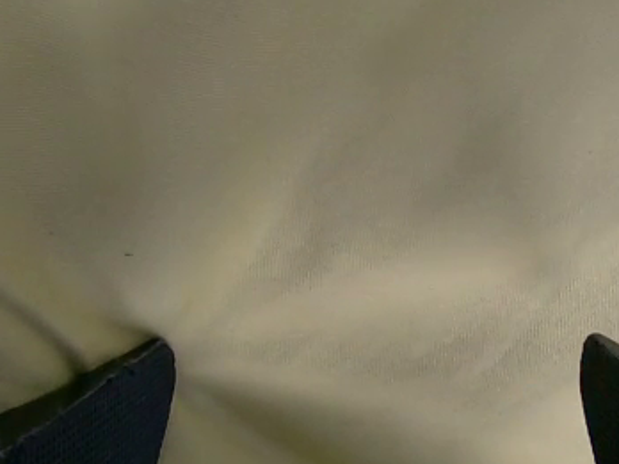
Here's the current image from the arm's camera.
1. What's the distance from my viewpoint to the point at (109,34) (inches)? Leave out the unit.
4.5
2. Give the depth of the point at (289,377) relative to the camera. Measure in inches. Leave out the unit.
5.7
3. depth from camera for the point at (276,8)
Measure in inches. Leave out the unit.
4.5
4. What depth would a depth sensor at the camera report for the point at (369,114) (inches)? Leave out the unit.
4.9
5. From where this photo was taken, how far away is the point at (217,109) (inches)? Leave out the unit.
4.6
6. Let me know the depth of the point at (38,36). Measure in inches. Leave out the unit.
4.4
